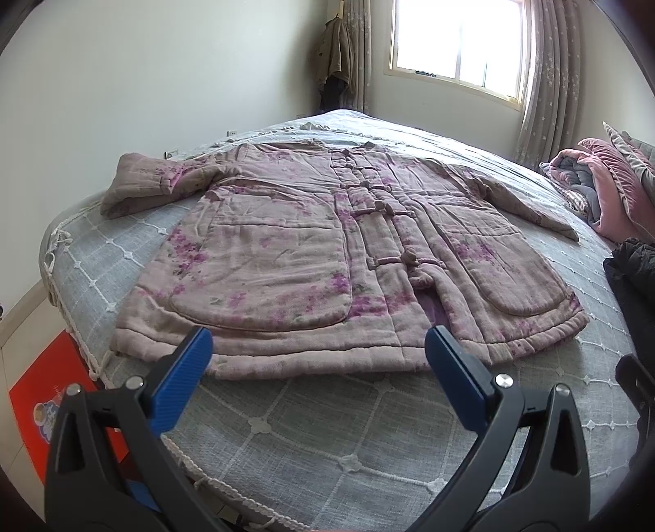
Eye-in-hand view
Which object, the surface at 181,108 or the surface at 395,256, has more distance to the camera?
the surface at 181,108

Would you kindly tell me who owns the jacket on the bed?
I can't tell from the photo who owns the jacket.

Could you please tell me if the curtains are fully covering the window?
No, they're open.

How far off is the grey quilted bed at 328,430 from whoever took this picture in cm?
about 15.4cm

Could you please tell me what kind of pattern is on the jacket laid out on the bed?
Pink and purple flowers

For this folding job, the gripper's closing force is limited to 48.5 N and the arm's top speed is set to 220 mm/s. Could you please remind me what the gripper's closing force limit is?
The gripper's closing force is limited to 48.5 N.

Find the distance between the surface at 232,301 and the camera. In cm, please.
about 20.4cm

